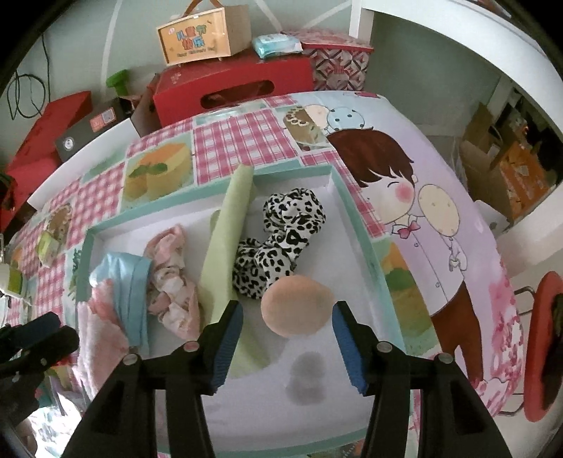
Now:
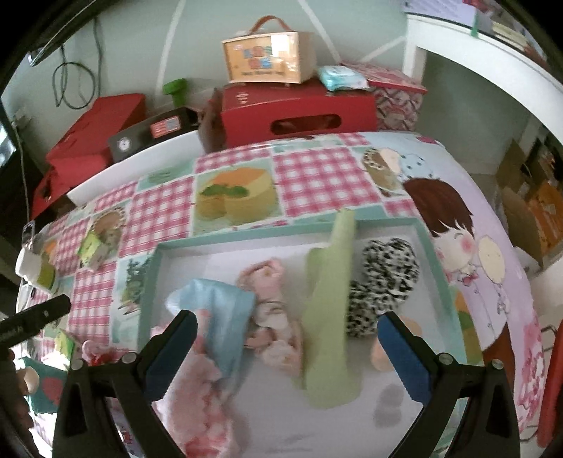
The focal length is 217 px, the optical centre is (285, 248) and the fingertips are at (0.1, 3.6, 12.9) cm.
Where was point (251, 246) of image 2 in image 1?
[164, 217]
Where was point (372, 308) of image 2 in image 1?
[260, 264]
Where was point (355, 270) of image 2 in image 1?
[257, 227]
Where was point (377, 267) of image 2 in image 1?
[275, 221]
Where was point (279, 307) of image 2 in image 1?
[173, 271]
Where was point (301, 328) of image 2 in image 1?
[196, 290]
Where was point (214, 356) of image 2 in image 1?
[123, 323]
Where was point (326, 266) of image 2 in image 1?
[217, 225]
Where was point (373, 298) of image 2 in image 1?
[261, 253]
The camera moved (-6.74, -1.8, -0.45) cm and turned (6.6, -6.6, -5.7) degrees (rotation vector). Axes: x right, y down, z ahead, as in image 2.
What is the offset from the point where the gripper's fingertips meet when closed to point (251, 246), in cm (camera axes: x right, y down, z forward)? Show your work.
In image 1: (164, 217)
Lens distortion: too large to triangulate
Depth by eye ≈ 22.0 cm
Right of the camera = (x − centre x) × depth / focal length = (251 − 285) × 22.0 / 217 = -3.4 cm
Down from the camera = (y − centre y) × depth / focal length = (246 − 248) × 22.0 / 217 = -0.2 cm
From the fingertips = (right, down, depth) − fingertips = (-3.4, -0.2, 22.0) − (0.1, 3.6, 12.9) = (-3.5, -3.8, 9.1) cm
Would closing now pinch that exact spot? no
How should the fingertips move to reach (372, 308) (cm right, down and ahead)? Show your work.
In image 1: (260, 264)
Lens distortion: too large to triangulate
Depth by eye ≈ 14.9 cm
Right of the camera ≈ 6.6 cm
Down from the camera ≈ 4.5 cm
From the fingertips = (right, down, depth) − fingertips = (6.6, 4.5, 14.9) − (0.1, 3.6, 12.9) = (6.5, 0.9, 2.0) cm
Would closing now pinch that exact spot? no
